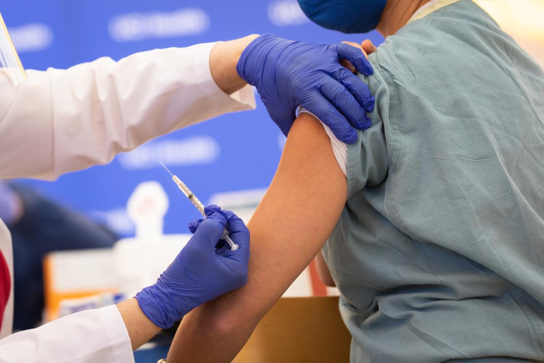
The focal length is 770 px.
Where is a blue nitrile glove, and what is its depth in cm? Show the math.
Pixel: (309, 82)
Endpoints: (241, 55), (372, 108)
Apparent size = sqrt((372 - 241)**2 + (108 - 55)**2) = 141 px
Physical size ~ 16.5 cm
Depth = focal length * physical size / apparent size = 770 * 16.5 / 141 = 90.1 cm
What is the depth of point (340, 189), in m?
0.833
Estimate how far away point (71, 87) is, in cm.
112.8
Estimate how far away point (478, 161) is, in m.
0.813
